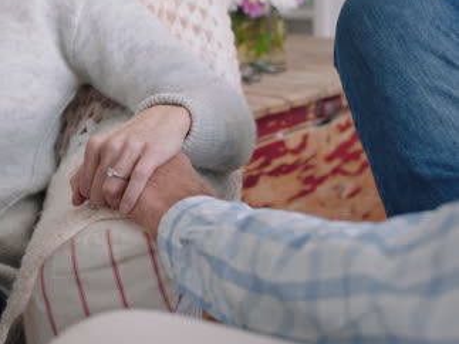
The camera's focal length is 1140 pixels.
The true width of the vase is 0.12 metres.
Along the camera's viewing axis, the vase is 2.28 metres out.
